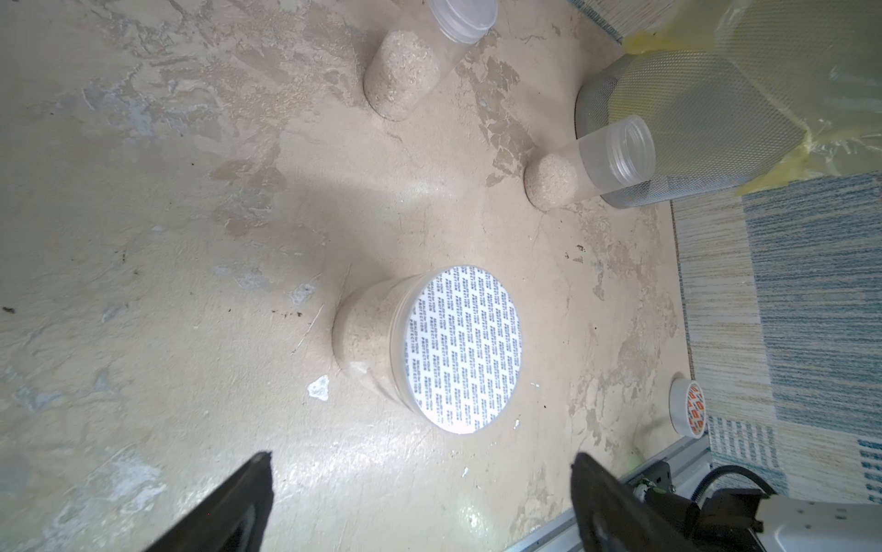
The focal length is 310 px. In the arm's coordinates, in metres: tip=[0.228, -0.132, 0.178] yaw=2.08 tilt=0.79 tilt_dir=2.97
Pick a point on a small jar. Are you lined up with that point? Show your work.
Small jar: pixel (439, 27)
Spot straight below the gripper: (309, 363)
Gap right in the picture ≈ 0.055 m
Gap up in the picture ≈ 0.211 m
Picture right, in the arm's axes = (cos(yaw), sin(yaw)) = (cos(2.08), sin(2.08)) = (-0.487, 0.873)
Picture up, in the arm's axes = (-sin(yaw), cos(yaw)) = (-0.873, -0.487)
Move = gap right × picture right + gap up × picture up = 0.055 × (-0.487, 0.873) + 0.211 × (-0.873, -0.487) = (-0.211, -0.055) m
Goal = tip + move = (0.228, -0.132) + (-0.211, -0.055) = (0.017, -0.187) m
Distance to move = √((-0.211)² + (-0.055)²) = 0.218 m
Lined up (within 0.02 m)? 0.218 ≥ 0.02, so no
